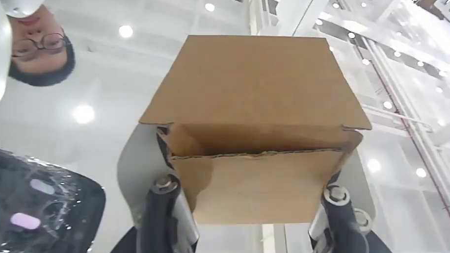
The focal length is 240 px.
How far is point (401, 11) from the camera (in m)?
6.526
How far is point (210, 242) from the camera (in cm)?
507.7
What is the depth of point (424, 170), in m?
6.209
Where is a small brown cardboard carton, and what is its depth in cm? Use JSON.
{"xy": [261, 118], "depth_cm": 8.5}
